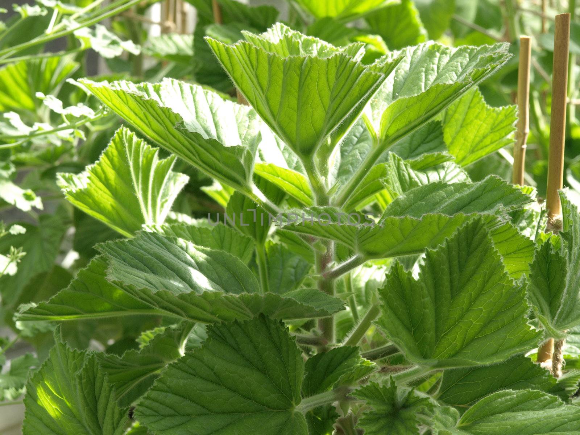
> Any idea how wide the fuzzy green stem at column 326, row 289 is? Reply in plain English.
1.1 cm or so.
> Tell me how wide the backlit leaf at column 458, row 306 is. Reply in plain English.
About 9.0 cm, judging by the image.
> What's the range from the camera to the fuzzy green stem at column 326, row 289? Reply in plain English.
68.3 cm, roughly.
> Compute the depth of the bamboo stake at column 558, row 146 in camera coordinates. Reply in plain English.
Its depth is about 72.3 cm.
